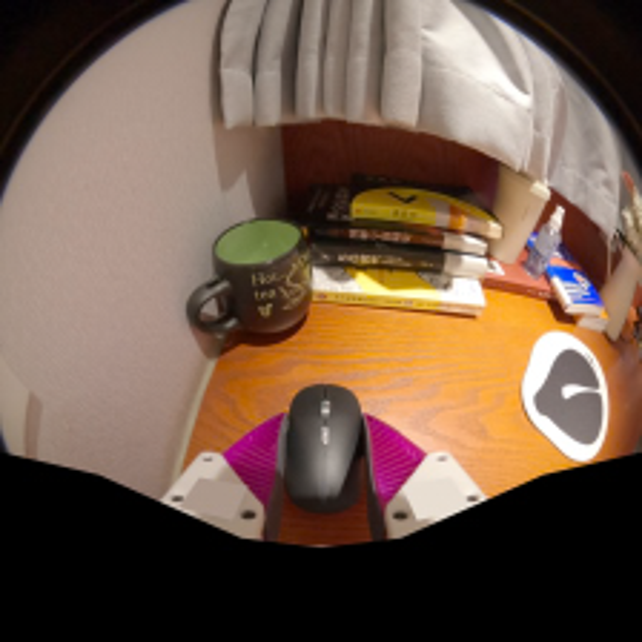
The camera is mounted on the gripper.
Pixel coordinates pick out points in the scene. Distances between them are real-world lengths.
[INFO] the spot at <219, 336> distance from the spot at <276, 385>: 8.3 cm
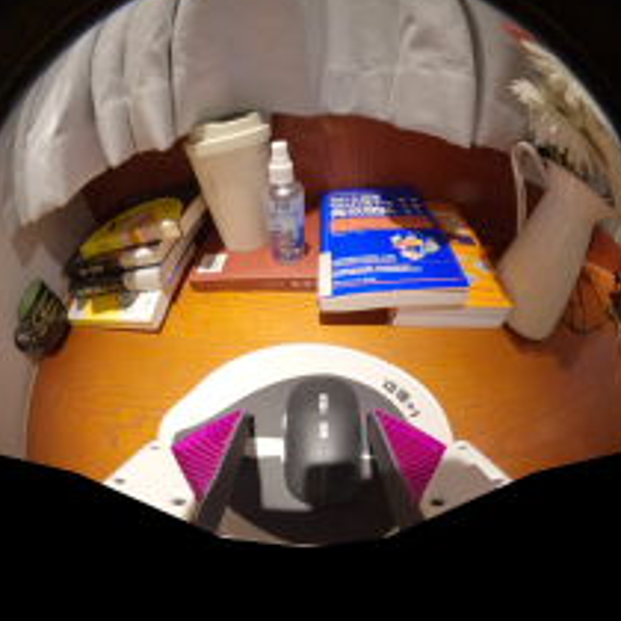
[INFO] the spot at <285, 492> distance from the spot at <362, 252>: 23.6 cm
